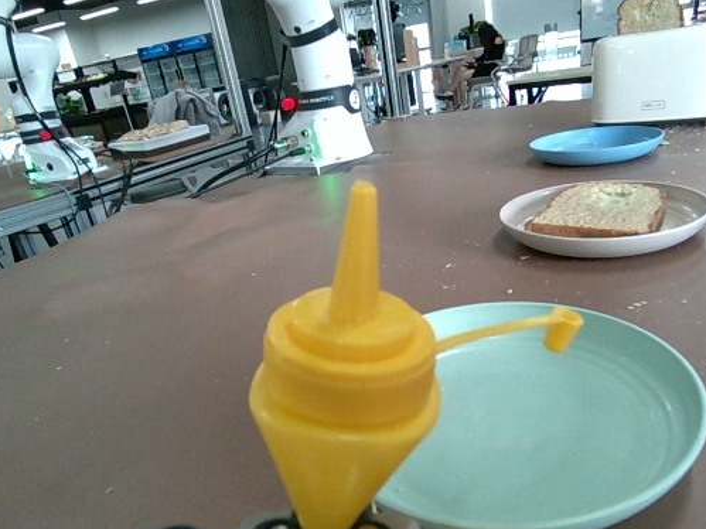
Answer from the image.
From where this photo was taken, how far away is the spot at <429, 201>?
76.4 cm
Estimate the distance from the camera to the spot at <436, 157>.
104.2 cm
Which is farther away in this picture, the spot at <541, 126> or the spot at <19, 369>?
the spot at <541, 126>
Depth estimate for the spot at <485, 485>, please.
24.9 cm
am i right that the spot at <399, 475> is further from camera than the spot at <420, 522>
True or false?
true
